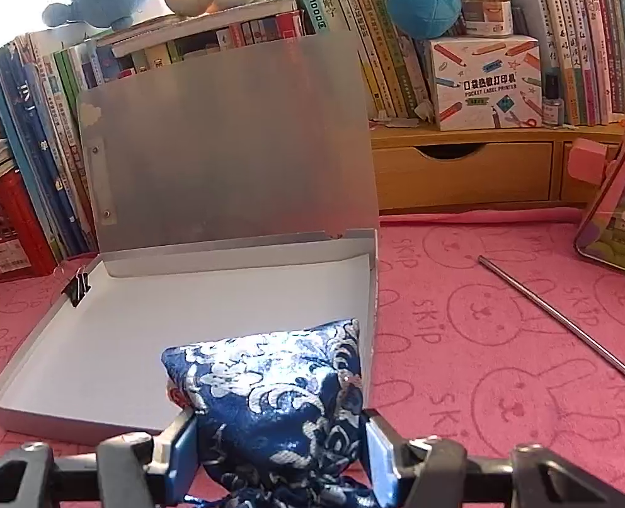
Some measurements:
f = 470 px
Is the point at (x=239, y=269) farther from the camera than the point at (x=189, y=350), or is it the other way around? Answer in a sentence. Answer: Between the point at (x=239, y=269) and the point at (x=189, y=350), the greater distance from the camera belongs to the point at (x=239, y=269).
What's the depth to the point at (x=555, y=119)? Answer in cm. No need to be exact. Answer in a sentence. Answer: The z-distance from the camera to the point at (x=555, y=119) is 44 centimeters.
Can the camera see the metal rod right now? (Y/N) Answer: Y.
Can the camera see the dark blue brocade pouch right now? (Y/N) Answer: Y.
